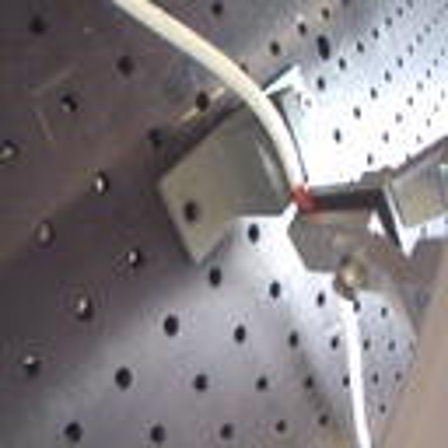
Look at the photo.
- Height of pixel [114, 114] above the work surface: 0.0 centimeters
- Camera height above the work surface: 12.6 centimeters
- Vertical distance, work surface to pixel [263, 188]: 2.3 centimeters
